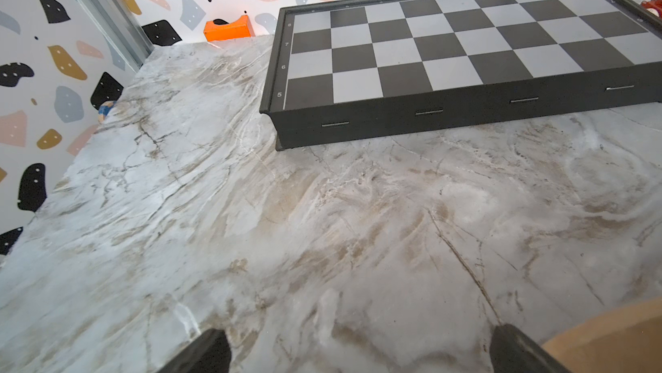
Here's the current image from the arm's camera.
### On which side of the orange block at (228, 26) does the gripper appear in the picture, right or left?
Right.

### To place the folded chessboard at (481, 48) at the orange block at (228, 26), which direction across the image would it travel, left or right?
Left.

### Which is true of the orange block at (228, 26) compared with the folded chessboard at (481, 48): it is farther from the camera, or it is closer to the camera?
Farther.

